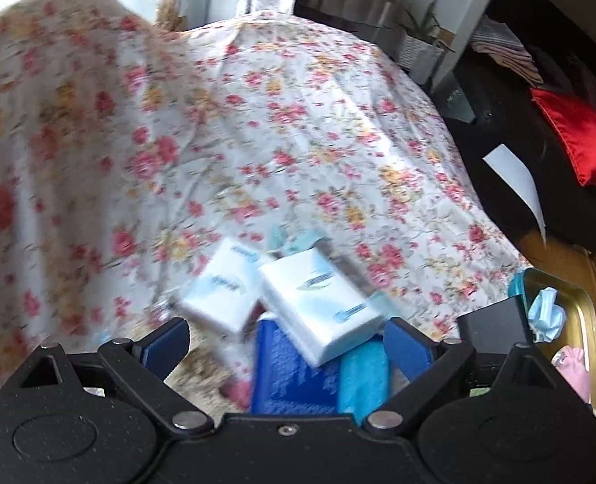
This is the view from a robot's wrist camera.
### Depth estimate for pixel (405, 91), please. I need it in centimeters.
52.3

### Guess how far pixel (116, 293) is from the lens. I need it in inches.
9.3

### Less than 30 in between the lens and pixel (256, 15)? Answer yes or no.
yes

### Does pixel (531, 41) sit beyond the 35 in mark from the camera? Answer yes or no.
yes

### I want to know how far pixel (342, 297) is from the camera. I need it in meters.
0.196

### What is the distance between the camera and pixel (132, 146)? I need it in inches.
10.8

